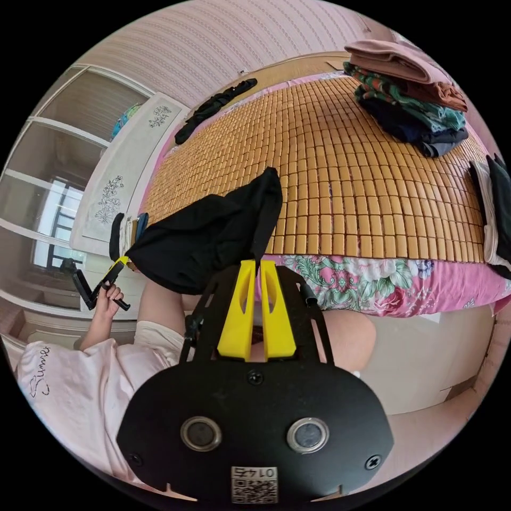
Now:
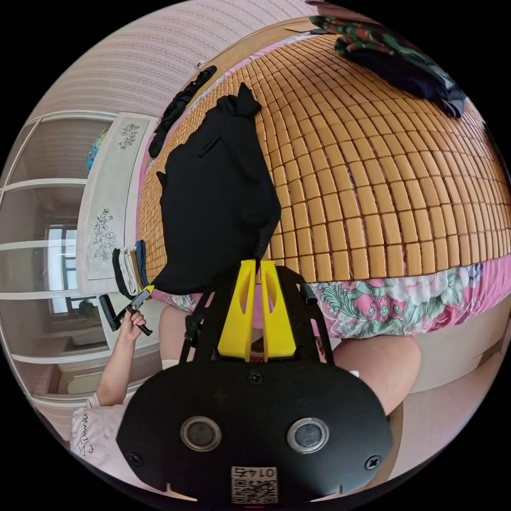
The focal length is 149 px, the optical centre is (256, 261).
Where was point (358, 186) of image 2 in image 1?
[334, 196]
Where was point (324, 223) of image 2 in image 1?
[306, 215]
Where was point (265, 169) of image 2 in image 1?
[275, 174]
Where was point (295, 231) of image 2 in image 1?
[286, 218]
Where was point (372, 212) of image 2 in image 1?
[339, 212]
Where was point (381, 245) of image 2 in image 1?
[342, 234]
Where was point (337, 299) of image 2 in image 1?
[307, 269]
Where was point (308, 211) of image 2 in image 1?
[297, 207]
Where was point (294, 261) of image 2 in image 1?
[281, 238]
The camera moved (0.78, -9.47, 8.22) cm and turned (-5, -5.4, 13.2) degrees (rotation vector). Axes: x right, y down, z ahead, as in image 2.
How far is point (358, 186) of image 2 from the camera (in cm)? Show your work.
In image 1: (334, 196)
Lens distortion: too large to triangulate
Estimated depth ≈ 16.9 cm
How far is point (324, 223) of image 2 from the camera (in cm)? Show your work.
In image 1: (306, 215)
Lens distortion: too large to triangulate
Estimated depth ≈ 20.5 cm
